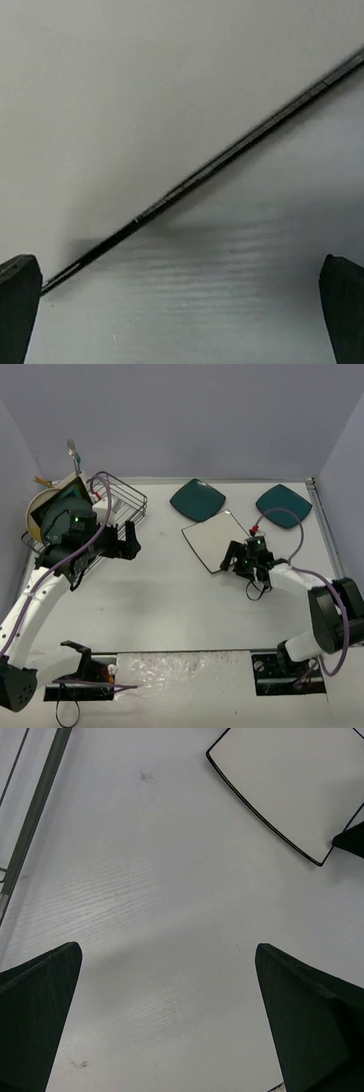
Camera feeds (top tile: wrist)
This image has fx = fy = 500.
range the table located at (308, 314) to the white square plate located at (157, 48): 9.5 centimetres
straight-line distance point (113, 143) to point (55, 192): 3.1 centimetres
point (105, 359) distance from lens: 18.7 centimetres
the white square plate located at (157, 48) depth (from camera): 15.5 centimetres
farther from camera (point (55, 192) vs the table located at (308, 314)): point (55, 192)
